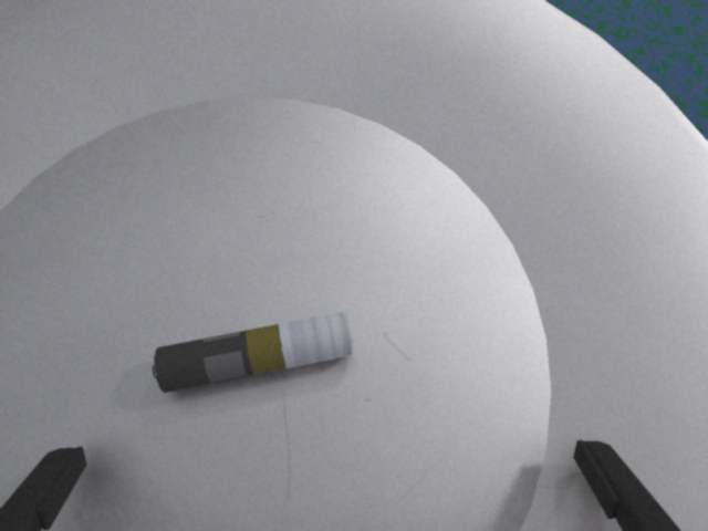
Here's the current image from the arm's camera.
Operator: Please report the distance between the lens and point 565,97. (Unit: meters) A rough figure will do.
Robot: Around 0.15 meters
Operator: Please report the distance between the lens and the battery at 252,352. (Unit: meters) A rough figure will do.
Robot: Around 0.12 meters
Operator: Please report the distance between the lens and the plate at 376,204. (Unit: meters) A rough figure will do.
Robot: Around 0.15 meters
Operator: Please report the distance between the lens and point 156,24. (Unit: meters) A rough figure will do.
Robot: Around 0.16 meters
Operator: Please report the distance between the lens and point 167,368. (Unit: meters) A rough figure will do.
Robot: Around 0.12 meters
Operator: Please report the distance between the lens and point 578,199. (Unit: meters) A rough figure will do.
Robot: Around 0.14 meters
